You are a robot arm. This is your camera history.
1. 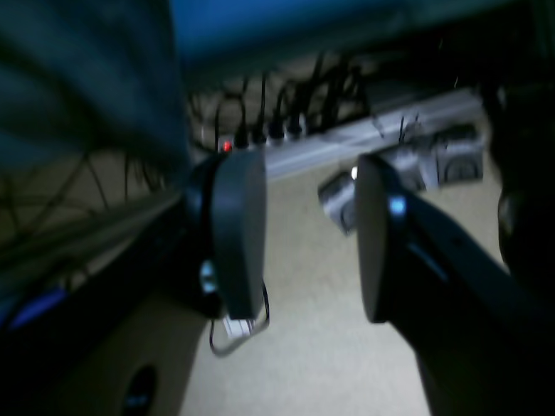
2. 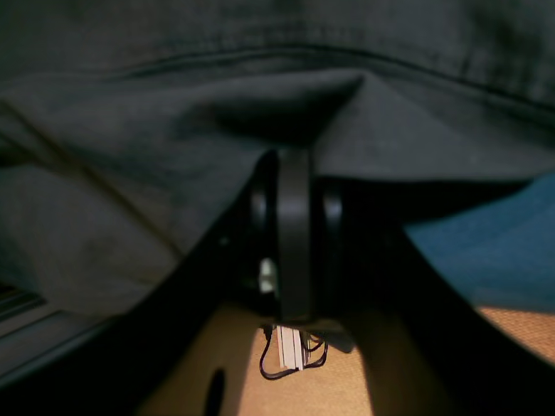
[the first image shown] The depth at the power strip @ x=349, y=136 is 0.831 m.
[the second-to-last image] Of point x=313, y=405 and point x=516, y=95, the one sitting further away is point x=313, y=405.
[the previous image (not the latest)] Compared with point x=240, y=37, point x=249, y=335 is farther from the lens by 0.890 m.
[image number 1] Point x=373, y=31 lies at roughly 0.171 m from the camera.
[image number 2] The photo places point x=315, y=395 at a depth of 1.002 m.
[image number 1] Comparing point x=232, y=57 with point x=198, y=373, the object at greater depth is point x=198, y=373.
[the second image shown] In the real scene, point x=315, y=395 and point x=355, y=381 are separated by 0.116 m, point to point.
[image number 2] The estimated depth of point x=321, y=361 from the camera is 0.977 m.
